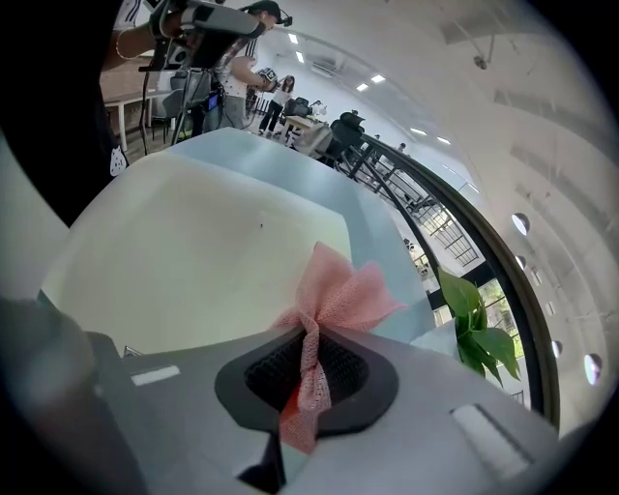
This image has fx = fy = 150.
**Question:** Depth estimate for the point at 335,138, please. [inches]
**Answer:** 56.9 inches.

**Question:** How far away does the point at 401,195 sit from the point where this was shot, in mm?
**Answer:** 3436 millimeters.

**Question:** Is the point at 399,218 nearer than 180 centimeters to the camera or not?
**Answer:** No.

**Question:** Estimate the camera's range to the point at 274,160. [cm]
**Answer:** 42.8 centimeters.

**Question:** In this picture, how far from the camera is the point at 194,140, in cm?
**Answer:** 31.4 centimeters.

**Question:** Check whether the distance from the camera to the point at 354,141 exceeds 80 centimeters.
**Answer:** Yes.

